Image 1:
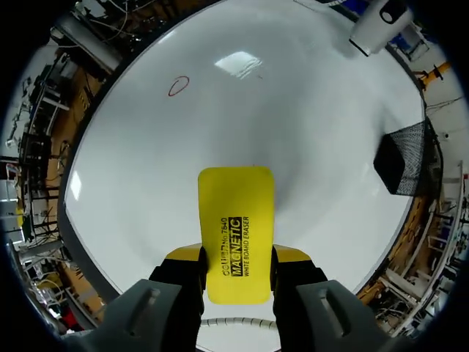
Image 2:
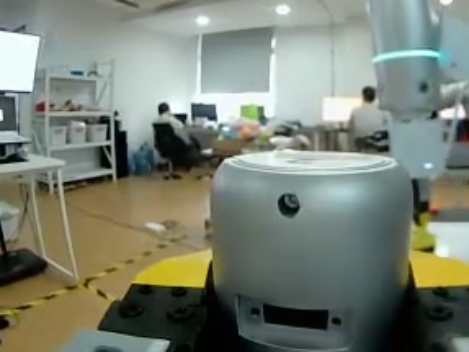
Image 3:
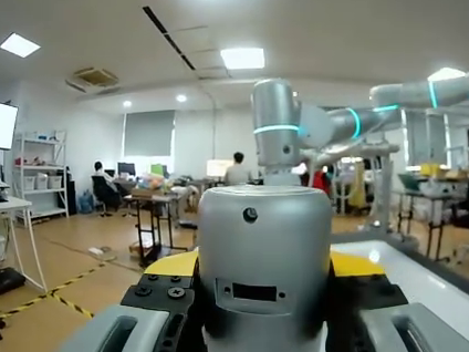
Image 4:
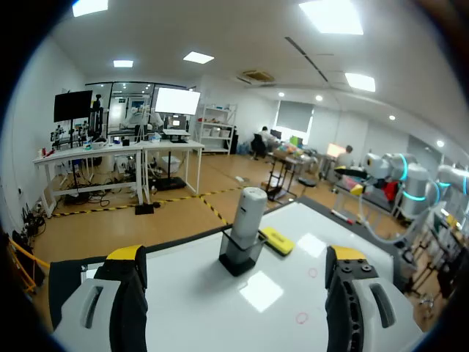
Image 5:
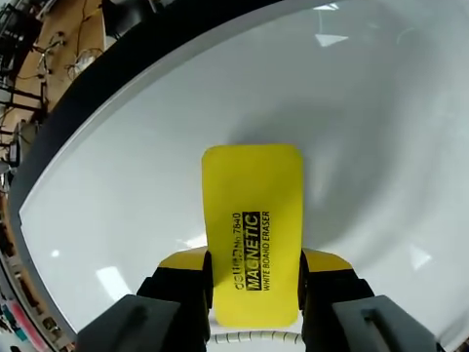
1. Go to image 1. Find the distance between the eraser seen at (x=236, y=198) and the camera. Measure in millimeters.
The distance from the camera to the eraser seen at (x=236, y=198) is 92 mm.
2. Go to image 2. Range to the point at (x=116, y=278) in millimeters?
From where the picture was taken, the point at (x=116, y=278) is about 2077 mm away.
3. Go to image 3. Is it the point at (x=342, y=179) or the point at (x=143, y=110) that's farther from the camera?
Looking at the point at (x=342, y=179) and the point at (x=143, y=110), the one further back is the point at (x=143, y=110).
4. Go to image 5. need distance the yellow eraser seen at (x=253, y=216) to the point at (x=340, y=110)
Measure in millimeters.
The direct distance between the yellow eraser seen at (x=253, y=216) and the point at (x=340, y=110) works out to 86 mm.
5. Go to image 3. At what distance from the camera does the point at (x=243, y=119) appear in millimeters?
The camera sees the point at (x=243, y=119) at a depth of 4909 mm.
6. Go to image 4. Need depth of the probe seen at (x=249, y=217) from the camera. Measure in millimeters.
The probe seen at (x=249, y=217) appears at a camera distance of 275 mm.
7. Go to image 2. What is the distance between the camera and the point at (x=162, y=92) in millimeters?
In camera coordinates, the point at (x=162, y=92) has a depth of 5646 mm.
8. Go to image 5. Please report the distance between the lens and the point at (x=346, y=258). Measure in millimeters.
The camera depth at the point at (x=346, y=258) is 118 mm.
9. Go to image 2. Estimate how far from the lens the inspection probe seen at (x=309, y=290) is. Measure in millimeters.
The depth of the inspection probe seen at (x=309, y=290) is 73 mm.
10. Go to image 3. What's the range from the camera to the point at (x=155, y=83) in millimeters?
From the lens, the point at (x=155, y=83) is about 4079 mm away.
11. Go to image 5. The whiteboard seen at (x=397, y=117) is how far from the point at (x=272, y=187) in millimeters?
Between the point at (x=272, y=187) and the whiteboard seen at (x=397, y=117), the distance is 106 mm.
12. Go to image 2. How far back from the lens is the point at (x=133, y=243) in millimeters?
In camera coordinates, the point at (x=133, y=243) has a depth of 2669 mm.
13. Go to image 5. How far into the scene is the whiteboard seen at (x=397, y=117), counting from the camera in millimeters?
The range from the camera to the whiteboard seen at (x=397, y=117) is 105 mm.
